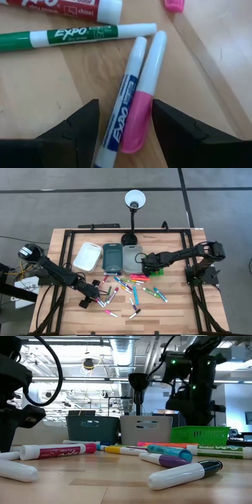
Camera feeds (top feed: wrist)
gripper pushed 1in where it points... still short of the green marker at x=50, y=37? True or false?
False
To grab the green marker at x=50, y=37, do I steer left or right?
left
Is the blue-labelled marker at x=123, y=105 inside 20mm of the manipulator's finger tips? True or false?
True
